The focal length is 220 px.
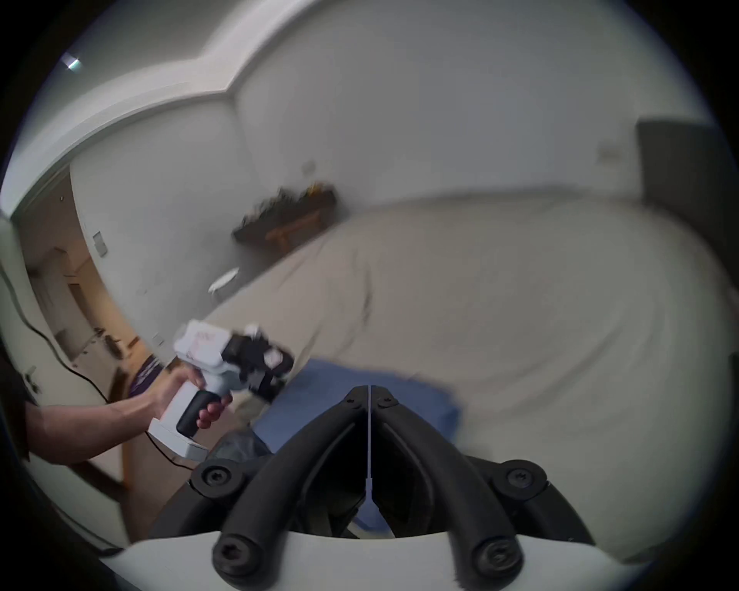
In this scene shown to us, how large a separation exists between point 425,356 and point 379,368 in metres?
0.067

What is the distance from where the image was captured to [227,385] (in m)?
0.228

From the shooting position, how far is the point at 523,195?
0.787m

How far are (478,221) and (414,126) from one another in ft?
2.975

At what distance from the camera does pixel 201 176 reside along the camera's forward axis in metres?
1.508

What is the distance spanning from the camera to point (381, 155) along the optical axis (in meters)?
1.323

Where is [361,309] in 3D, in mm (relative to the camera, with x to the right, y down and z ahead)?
(-15, 27, 445)

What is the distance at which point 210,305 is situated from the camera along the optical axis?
175.7 centimetres

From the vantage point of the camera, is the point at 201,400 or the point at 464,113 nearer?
the point at 201,400

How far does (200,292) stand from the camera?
1.668 metres

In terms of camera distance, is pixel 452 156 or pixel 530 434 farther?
pixel 452 156

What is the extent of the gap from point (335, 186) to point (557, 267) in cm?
173.5

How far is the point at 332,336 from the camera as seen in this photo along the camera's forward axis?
0.404m

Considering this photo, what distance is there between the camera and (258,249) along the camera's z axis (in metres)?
2.113

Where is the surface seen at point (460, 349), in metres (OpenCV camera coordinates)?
(0.126, 0.074, 0.281)

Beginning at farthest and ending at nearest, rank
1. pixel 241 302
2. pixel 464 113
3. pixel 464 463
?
1. pixel 464 113
2. pixel 241 302
3. pixel 464 463

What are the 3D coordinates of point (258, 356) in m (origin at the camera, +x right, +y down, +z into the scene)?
(-0.134, 0.072, 0.234)

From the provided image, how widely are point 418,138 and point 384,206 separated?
1.680 feet

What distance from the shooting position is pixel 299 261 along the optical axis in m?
0.925

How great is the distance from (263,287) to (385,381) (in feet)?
2.300

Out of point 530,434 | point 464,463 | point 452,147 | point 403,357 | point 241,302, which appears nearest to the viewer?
point 464,463

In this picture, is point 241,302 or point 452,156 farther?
point 452,156

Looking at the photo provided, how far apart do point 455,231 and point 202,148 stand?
246.3 cm
